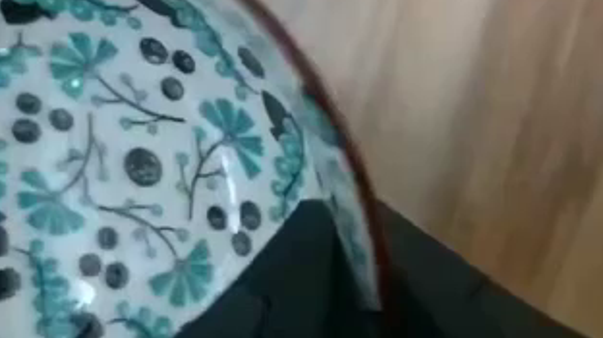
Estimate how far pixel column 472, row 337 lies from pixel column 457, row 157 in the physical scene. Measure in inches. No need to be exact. 3 inches
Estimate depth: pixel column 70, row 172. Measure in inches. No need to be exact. 5 inches
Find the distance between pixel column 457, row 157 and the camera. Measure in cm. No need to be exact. 14 centimetres
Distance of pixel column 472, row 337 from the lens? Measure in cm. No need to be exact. 6 centimetres
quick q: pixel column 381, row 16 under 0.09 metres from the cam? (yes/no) no
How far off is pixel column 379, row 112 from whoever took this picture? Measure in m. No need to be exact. 0.14 metres
